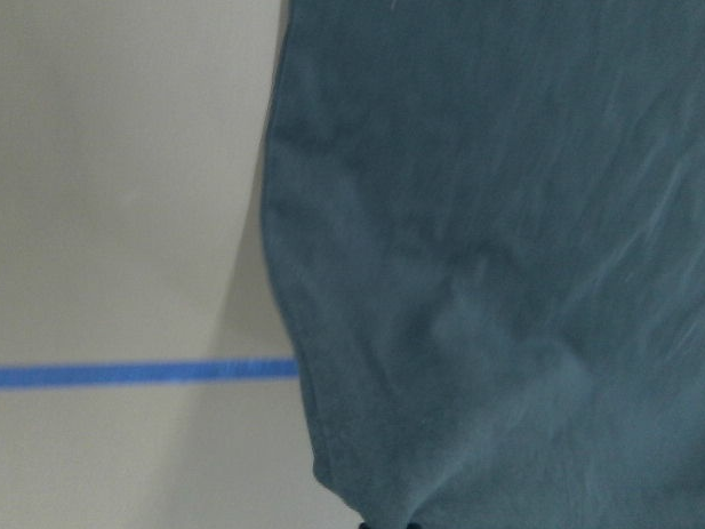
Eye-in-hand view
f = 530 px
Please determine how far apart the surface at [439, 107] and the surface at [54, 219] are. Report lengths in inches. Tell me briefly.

6.8 inches or so.

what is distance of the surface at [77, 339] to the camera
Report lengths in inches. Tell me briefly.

The depth is 8.9 inches.

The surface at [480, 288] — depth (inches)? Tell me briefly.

The camera is 9.6 inches from the surface at [480, 288].

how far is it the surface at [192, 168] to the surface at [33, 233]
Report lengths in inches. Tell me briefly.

Estimated: 2.7 inches.

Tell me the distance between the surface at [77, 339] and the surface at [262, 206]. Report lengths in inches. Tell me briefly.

Straight line: 3.8 inches.

